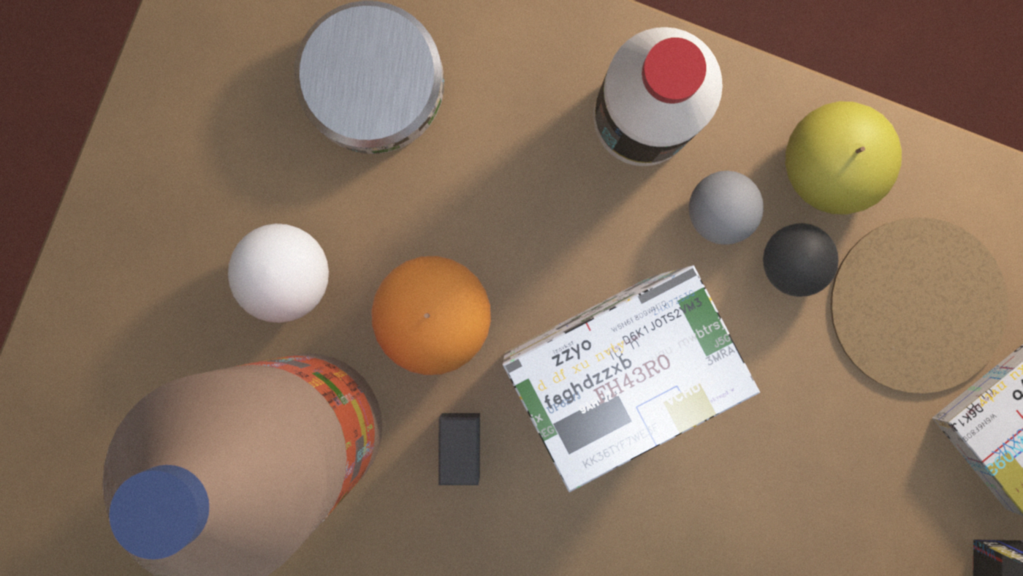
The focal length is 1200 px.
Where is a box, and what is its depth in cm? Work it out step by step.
Pixel: (628, 375)
Edge pixels: (533, 424), (724, 324)
Apparent span = √((724 - 533)² + (424 - 324)²) = 216 px
True span ≈ 9.8 cm
Depth = focal length × true span / apparent span = 1200 × 9.8 / 216 = 54.4 cm
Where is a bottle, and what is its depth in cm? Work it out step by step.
Pixel: (656, 96)
Edge pixels: (614, 56), (694, 135)
Apparent span = √((694 - 614)² + (135 - 56)²) = 112 px
True span ≈ 5.8 cm
Depth = focal length × true span / apparent span = 1200 × 5.8 / 112 = 62.1 cm
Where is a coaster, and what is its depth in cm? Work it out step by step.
Pixel: (919, 305)
Edge pixels: (879, 226), (958, 384)
Apparent span = √((958 - 879)² + (384 - 226)²) = 177 px
True span ≈ 10.4 cm
Depth = focal length × true span / apparent span = 1200 × 10.4 / 177 = 70.5 cm
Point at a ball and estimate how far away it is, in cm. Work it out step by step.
Pixel: (278, 273)
Edge pixels: (228, 273), (328, 273)
Apparent span = 328 - 228 = 100 px
True span ≈ 5.5 cm
Depth = focal length × true span / apparent span = 1200 × 5.5 / 100 = 66.0 cm
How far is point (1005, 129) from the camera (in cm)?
160.6
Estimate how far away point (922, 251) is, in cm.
71.7
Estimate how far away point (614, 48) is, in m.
0.723
